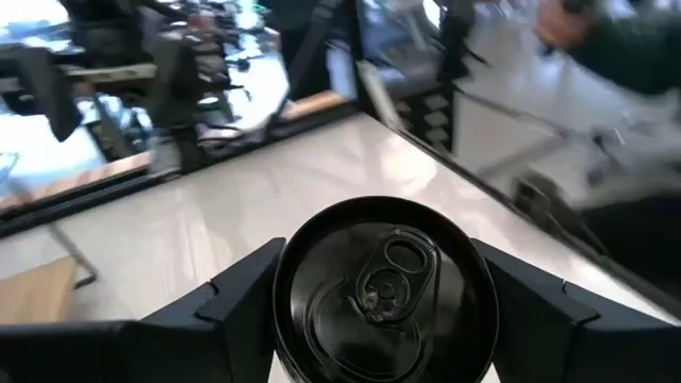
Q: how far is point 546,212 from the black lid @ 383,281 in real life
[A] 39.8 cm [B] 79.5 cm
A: [A] 39.8 cm
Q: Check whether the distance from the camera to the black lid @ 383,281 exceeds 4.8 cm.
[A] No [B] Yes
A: [B] Yes
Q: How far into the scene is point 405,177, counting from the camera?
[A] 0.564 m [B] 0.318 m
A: [A] 0.564 m
